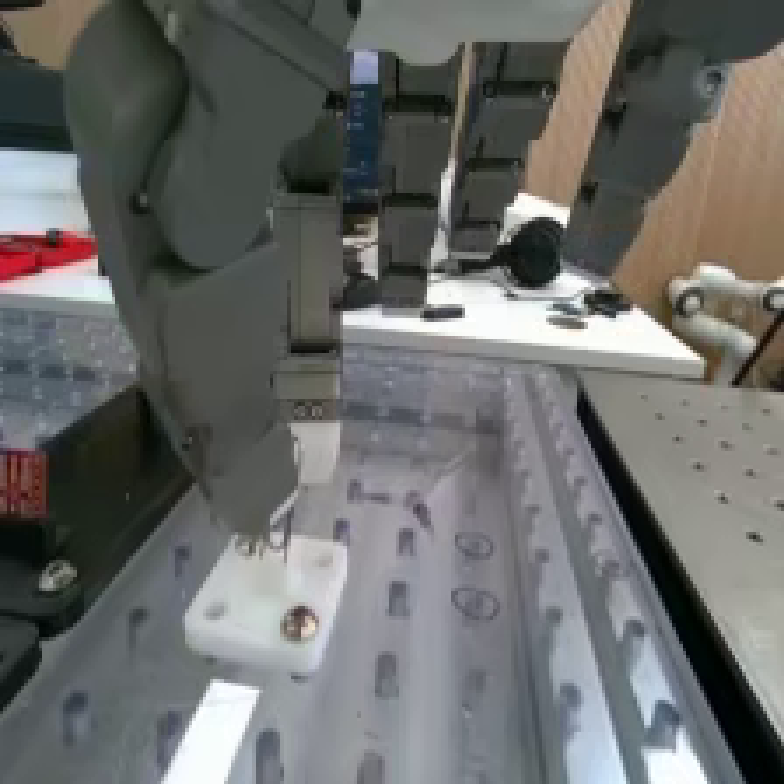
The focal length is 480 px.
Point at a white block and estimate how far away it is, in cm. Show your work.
Location: (264, 610)
Endpoints: (205, 582), (334, 615)
Size in pixels = sqrt((334 - 205)**2 + (615 - 582)**2) = 133 px
True size ~ 4.0 cm
Distance = focal length * true size / size in pixels = 480 * 4.0 / 133 = 14.4 cm
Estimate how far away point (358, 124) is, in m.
0.925
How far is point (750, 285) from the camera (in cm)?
214.0
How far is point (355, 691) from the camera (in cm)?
12.5
